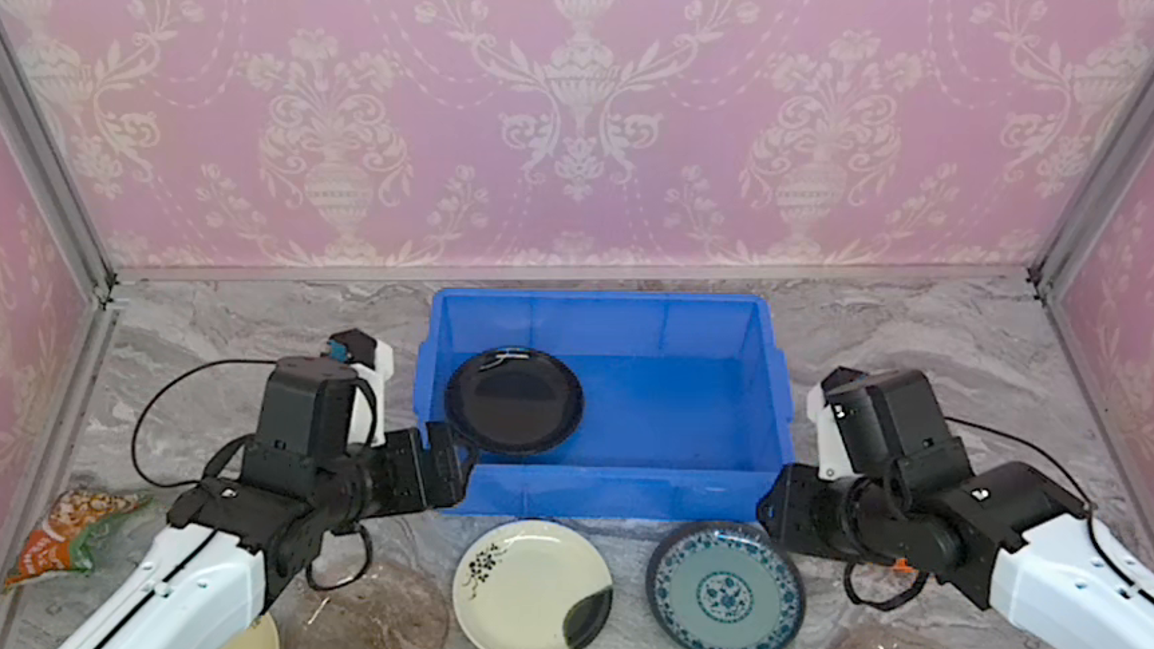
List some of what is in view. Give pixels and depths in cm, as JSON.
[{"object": "green red snack packet", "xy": [76, 526], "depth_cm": 98.9}, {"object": "cream plate with black patch", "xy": [533, 592], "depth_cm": 96.0}]
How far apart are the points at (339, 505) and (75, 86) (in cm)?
64.4
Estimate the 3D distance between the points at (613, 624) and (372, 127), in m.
0.593
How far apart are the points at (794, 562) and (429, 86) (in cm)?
62.2
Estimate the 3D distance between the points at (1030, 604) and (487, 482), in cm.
56.3
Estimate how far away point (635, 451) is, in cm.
107.7
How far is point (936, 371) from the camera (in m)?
1.145
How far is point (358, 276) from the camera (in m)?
1.260
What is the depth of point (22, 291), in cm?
111.1
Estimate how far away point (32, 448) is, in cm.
113.7
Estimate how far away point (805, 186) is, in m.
1.171
